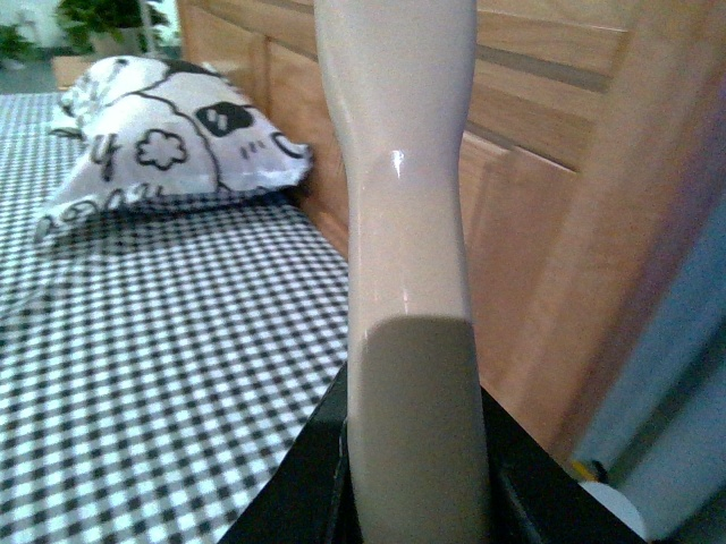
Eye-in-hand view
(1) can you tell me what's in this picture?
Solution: a long, smooth beige object stands upright in front of the camera between black gripper parts, with a checkered cloth, a black and white patterned pillow, brown panelling and some plants behind it.
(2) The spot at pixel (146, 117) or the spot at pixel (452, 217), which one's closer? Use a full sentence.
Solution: Of the spot at pixel (452, 217) and the spot at pixel (146, 117), nearest the camera position is the spot at pixel (452, 217).
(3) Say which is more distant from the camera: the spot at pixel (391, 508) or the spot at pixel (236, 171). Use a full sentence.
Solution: From the camera's viewpoint, the farther of the spot at pixel (391, 508) and the spot at pixel (236, 171) is the spot at pixel (236, 171).
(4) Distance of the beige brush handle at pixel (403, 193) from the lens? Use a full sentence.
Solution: Measured from the camera, the beige brush handle at pixel (403, 193) is 85 mm away.
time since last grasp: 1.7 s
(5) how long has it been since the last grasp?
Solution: it's been 1.7 s since the last grasp.
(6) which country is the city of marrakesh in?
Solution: marrakesh is in morocco.
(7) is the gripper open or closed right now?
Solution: closed around something
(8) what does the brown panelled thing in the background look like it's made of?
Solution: it looks like it's made of wood.
